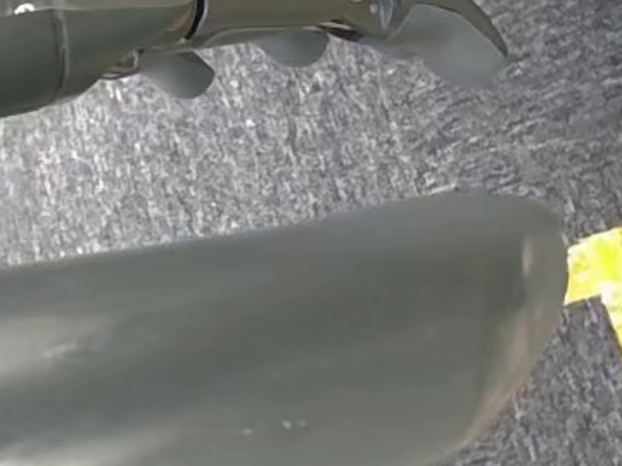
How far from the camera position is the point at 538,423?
599 mm

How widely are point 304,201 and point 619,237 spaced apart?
10.62 inches

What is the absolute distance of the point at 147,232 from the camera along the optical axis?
2.417 ft

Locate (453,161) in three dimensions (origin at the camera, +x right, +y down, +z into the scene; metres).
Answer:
(0.123, -0.062, 0.655)

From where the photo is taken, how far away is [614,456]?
0.578 meters

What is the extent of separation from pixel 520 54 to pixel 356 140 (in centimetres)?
15.9

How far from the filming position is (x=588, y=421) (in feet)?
1.927

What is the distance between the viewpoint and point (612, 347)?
0.591 m

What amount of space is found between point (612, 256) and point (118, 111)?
49.5 cm

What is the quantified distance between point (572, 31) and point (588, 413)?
0.318 metres

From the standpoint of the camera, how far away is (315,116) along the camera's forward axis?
2.306 feet

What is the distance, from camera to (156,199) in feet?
2.427

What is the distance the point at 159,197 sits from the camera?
739mm

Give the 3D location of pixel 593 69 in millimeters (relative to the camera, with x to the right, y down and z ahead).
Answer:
(235, -136, 631)

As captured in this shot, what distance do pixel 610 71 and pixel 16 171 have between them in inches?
23.50

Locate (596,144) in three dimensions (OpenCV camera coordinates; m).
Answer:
(0.234, -0.073, 0.620)

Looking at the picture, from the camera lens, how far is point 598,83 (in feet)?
2.061
